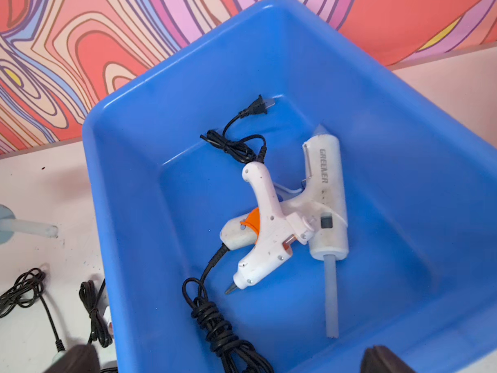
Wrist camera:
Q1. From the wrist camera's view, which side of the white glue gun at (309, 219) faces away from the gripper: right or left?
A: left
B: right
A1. B: right

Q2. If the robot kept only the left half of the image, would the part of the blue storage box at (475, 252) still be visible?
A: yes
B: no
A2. B: no

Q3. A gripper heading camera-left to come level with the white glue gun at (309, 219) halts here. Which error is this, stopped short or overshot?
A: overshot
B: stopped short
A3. A: overshot

